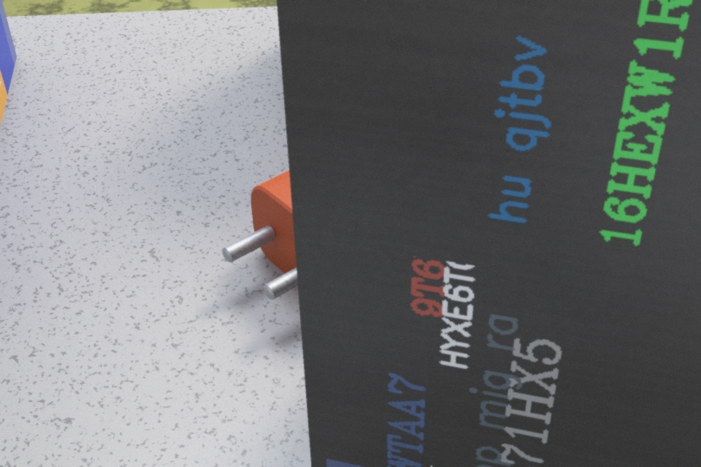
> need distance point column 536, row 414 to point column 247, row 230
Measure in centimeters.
13 cm
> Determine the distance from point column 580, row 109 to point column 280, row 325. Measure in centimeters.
14 cm
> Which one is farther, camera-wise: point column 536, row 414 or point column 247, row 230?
point column 247, row 230
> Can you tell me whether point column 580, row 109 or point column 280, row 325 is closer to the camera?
point column 580, row 109
